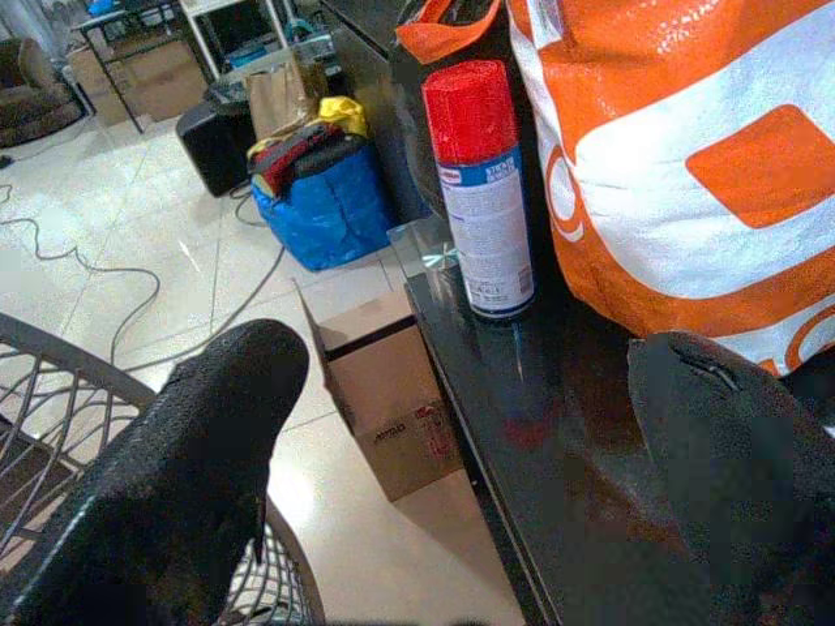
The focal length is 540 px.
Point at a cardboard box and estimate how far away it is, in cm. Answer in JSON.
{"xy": [381, 384], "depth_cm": 86.8}
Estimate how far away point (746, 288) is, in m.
0.284
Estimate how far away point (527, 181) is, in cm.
39.3
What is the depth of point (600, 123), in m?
0.269
